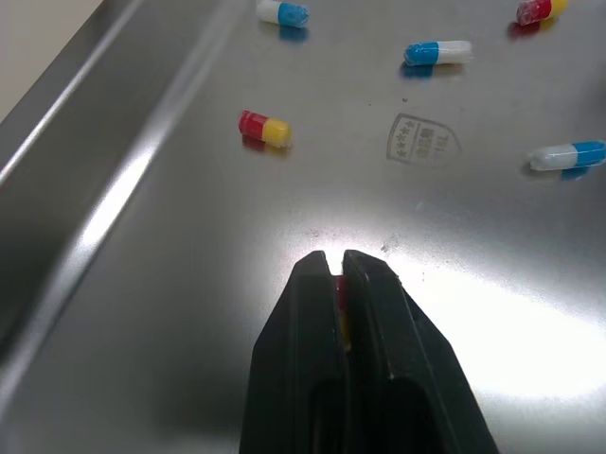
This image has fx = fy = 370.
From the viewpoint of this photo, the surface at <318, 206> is 12 centimetres away.
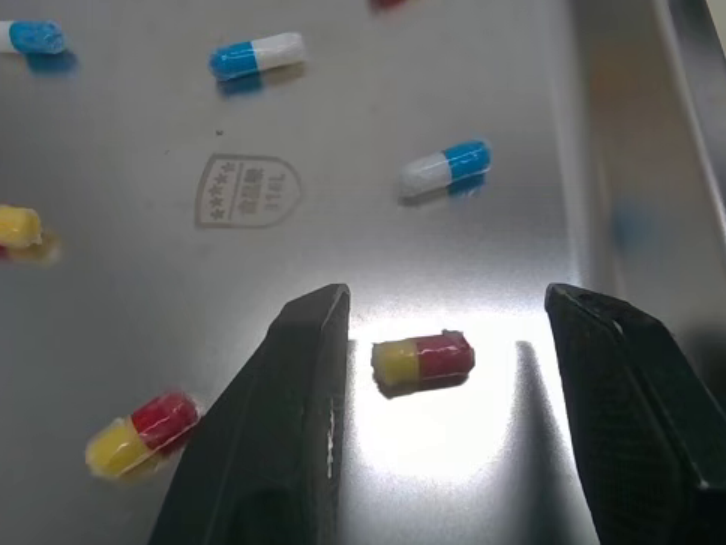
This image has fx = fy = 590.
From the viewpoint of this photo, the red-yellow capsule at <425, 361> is 11 centimetres away.
